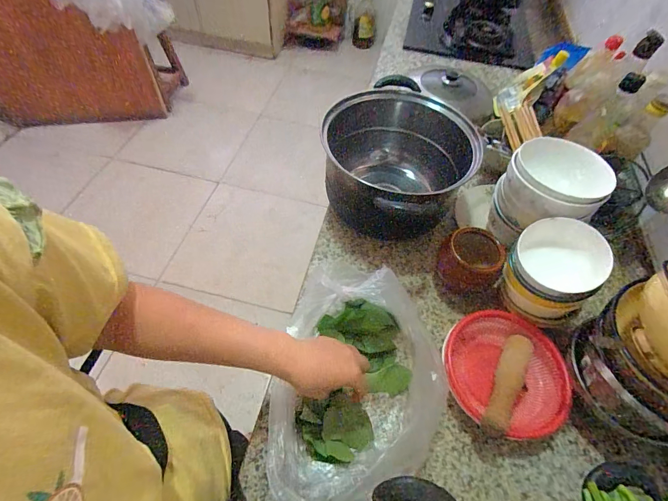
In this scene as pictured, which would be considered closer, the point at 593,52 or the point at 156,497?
the point at 156,497

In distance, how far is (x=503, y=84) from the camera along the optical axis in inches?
38.10

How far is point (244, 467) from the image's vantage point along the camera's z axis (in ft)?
1.484

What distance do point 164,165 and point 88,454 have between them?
7.353ft

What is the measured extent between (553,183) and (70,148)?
2.414m

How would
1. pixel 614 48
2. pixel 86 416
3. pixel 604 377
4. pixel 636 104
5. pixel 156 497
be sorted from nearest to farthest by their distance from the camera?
1. pixel 86 416
2. pixel 156 497
3. pixel 604 377
4. pixel 636 104
5. pixel 614 48

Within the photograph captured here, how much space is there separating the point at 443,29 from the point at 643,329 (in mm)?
1418

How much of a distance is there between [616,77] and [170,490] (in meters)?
0.984

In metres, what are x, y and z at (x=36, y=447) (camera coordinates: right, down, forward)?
(-0.161, 0.107, 0.184)

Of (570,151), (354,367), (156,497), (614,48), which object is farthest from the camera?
(614,48)

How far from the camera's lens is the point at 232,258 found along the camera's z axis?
182.2 centimetres

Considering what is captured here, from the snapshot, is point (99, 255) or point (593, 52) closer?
point (99, 255)

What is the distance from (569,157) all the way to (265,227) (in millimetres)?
1530

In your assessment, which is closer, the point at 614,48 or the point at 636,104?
the point at 636,104

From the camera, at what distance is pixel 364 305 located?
0.560 metres

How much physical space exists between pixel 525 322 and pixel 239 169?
184.2cm

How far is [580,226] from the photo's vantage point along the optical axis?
19.32 inches

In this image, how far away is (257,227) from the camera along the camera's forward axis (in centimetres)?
187.7

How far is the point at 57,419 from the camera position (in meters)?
0.200

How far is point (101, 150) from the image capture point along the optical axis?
6.646 ft

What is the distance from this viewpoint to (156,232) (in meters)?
1.457

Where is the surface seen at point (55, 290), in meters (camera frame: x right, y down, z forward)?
(-0.191, 0.027, 0.233)

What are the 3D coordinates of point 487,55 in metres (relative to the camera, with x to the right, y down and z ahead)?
(0.522, -0.662, 1.158)
